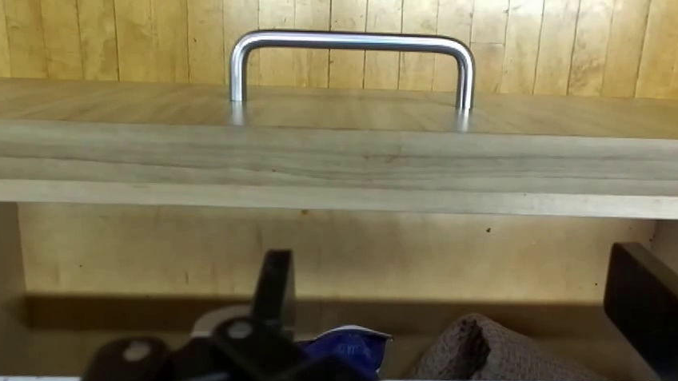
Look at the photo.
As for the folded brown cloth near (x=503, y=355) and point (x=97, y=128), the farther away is the folded brown cloth near (x=503, y=355).
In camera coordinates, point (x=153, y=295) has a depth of 0.318 meters.
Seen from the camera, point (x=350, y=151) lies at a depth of 0.192 meters.
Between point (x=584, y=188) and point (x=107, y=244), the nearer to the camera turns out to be point (x=584, y=188).
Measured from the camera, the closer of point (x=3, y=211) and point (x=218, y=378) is point (x=218, y=378).
